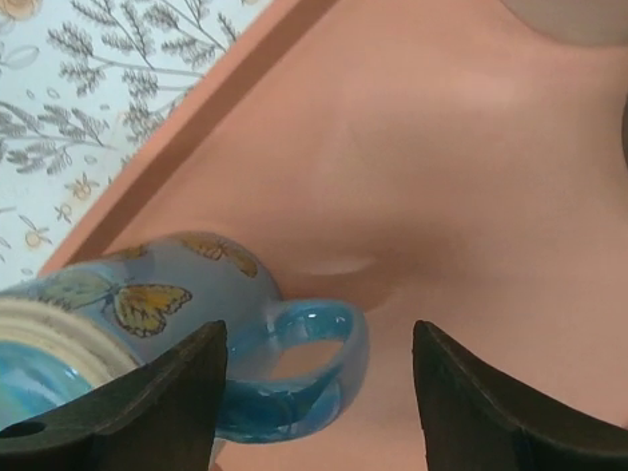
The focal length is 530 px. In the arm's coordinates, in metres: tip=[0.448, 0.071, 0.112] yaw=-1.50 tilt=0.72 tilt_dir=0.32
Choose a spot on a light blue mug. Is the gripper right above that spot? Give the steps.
Light blue mug: at (32, 345)
Going straight down, the gripper lands at: (360, 275)
Offset right in the image ≈ -0.065 m
Offset up in the image ≈ 0.004 m
Image right, in the arm's axes = (cos(yaw), sin(yaw)) = (cos(-1.50), sin(-1.50)) = (0.071, -0.997)
Image up, in the arm's axes = (-sin(yaw), cos(yaw)) = (0.997, 0.071)
Move = offset right × image right + offset up × image up = -0.065 × (0.071, -0.997) + 0.004 × (0.997, 0.071) = (-0.001, 0.065) m
Goal = tip + move = (0.448, 0.071) + (-0.001, 0.065) = (0.447, 0.136) m
Length of the move = √((-0.001)² + 0.065²) = 0.065 m
Lined up (within 0.02 m)? 0.065 ≥ 0.02, so no
